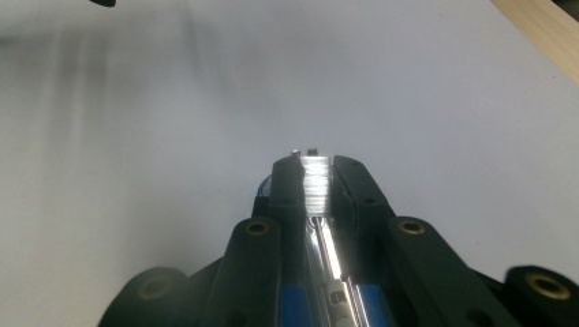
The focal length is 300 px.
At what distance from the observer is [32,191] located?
0.622 feet

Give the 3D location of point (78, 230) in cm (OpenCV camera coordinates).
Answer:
(-12.5, 4.0, 17.5)

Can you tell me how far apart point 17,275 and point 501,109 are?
328 millimetres

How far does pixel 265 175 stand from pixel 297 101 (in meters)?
0.07

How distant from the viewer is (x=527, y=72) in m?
0.24

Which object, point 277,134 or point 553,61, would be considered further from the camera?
point 553,61

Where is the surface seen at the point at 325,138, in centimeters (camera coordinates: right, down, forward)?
(2.6, -1.8, 20.7)

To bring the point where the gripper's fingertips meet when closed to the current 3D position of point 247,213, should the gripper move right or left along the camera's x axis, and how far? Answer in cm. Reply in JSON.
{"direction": "left", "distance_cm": 3.3}

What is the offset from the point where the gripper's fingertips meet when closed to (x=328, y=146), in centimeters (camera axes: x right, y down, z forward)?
(1.9, -2.0, 9.2)

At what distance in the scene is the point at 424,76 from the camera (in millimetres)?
238

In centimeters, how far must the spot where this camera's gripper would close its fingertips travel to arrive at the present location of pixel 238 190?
8.6

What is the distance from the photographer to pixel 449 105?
22.1 cm

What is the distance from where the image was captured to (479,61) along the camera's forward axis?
0.25m

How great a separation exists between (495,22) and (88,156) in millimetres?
362

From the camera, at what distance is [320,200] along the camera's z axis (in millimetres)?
96

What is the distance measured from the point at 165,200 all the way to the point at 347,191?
0.14 metres

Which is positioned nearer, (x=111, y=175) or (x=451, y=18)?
(x=111, y=175)

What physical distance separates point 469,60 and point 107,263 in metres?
0.30

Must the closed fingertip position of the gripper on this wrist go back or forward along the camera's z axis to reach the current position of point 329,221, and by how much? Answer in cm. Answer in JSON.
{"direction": "back", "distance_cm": 2.0}

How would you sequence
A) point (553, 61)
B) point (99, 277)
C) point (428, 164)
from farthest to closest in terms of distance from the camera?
1. point (553, 61)
2. point (428, 164)
3. point (99, 277)

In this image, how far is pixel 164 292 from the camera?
0.06 meters

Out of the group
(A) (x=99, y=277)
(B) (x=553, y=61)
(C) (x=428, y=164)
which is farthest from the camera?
(B) (x=553, y=61)

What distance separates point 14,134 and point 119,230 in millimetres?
125

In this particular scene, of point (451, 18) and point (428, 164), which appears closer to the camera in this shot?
point (428, 164)

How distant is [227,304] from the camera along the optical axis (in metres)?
0.05

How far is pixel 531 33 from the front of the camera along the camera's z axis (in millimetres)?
292

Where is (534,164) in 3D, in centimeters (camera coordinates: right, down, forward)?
(16.2, 0.0, 19.3)
